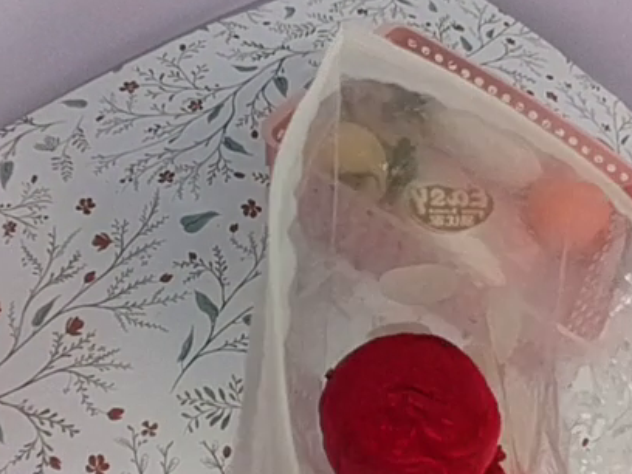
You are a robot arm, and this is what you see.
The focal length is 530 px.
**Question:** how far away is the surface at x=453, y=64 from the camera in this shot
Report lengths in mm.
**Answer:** about 466 mm

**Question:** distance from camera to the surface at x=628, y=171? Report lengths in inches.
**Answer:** about 16.6 in

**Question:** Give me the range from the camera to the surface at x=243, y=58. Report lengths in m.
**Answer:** about 0.537 m

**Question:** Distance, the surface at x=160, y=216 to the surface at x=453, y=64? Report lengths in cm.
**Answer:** about 29.7 cm

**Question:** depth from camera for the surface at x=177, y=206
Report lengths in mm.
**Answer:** about 430 mm

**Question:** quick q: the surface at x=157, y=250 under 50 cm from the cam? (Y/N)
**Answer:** Y

